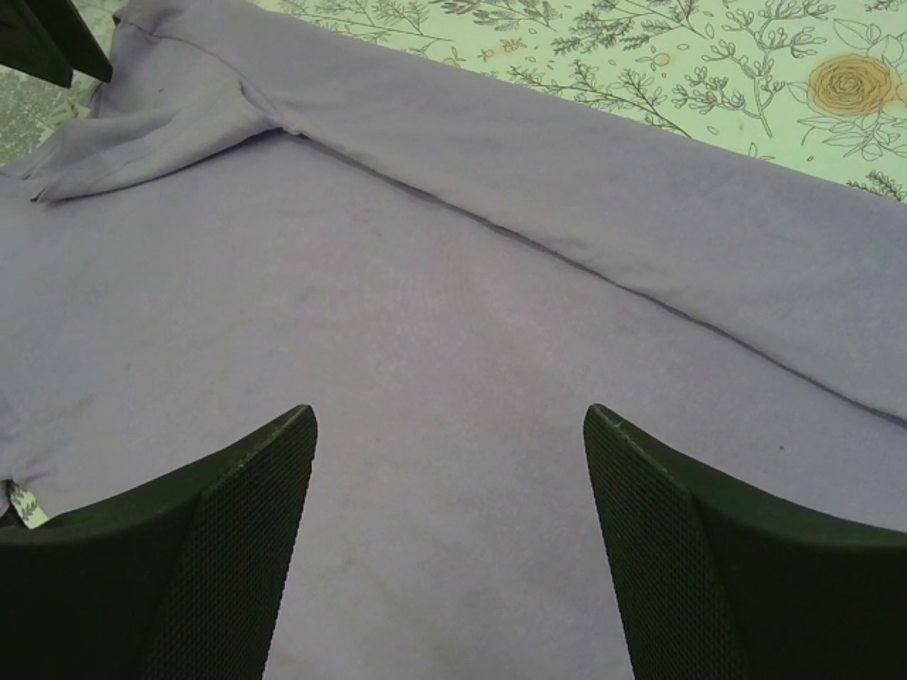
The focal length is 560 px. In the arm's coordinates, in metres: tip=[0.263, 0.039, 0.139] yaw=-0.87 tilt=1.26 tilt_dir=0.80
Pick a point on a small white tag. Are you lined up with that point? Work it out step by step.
Small white tag: pixel (23, 502)
Spot straight below the gripper: (526, 481)
Error right in the picture ≈ -0.319 m
Error up in the picture ≈ -0.003 m
Picture right, in the arm's axes = (cos(yaw), sin(yaw)) = (cos(-0.87), sin(-0.87)) = (0.645, -0.764)
Picture up, in the arm's axes = (-sin(yaw), cos(yaw)) = (0.764, 0.645)
Move = error right × picture right + error up × picture up = -0.319 × (0.645, -0.764) + (-0.003) × (0.764, 0.645) = (-0.208, 0.242) m
New position = tip + move = (0.263, 0.039) + (-0.208, 0.242) = (0.055, 0.281) m
Length of the move = √((-0.208)² + 0.242²) = 0.319 m
Lined up (within 0.02 m)? 0.319 ≥ 0.02, so no
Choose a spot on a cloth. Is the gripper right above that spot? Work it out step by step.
Cloth: pixel (423, 265)
Spot straight below the gripper: (526, 481)
Error right in the picture ≈ -0.054 m
Error up in the picture ≈ 0.121 m
Picture right, in the arm's axes = (cos(yaw), sin(yaw)) = (cos(-0.87), sin(-0.87)) = (0.645, -0.764)
Picture up, in the arm's axes = (-sin(yaw), cos(yaw)) = (0.764, 0.645)
Move = error right × picture right + error up × picture up = -0.054 × (0.645, -0.764) + 0.121 × (0.764, 0.645) = (0.058, 0.119) m
New position = tip + move = (0.263, 0.039) + (0.058, 0.119) = (0.321, 0.158) m
Length of the move = √(0.058² + 0.119²) = 0.132 m
Lined up (within 0.02 m)? 0.132 ≥ 0.02, so no
